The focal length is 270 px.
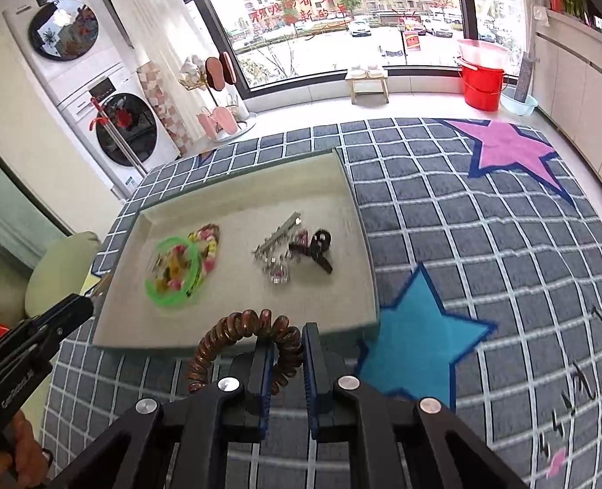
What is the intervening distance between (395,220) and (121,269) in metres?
0.33

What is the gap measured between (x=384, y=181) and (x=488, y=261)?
5.74 inches

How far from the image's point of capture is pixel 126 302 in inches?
10.94

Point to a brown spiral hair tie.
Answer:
[238,334]

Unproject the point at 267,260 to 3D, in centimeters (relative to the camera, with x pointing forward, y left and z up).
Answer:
(25.7, 3.2, -1.5)

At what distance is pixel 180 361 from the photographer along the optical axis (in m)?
0.21

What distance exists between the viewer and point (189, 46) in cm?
137.8

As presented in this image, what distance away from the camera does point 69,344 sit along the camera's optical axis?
26.4 centimetres

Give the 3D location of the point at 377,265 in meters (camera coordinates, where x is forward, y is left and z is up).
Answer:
(0.228, -0.067, -0.018)

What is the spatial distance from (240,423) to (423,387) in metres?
0.15

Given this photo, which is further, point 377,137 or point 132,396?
point 377,137

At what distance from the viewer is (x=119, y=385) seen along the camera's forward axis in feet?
0.69

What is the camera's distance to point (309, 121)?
5.195 ft

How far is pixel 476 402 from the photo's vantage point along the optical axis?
0.449 ft

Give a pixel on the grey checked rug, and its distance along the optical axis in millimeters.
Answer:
(446, 237), 227 millimeters

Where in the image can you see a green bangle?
(170, 299)

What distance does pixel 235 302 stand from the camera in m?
0.24

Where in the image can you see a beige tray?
[234, 287]

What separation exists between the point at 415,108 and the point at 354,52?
59.5cm

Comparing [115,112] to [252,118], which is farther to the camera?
[252,118]

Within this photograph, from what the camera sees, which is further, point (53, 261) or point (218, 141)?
point (218, 141)
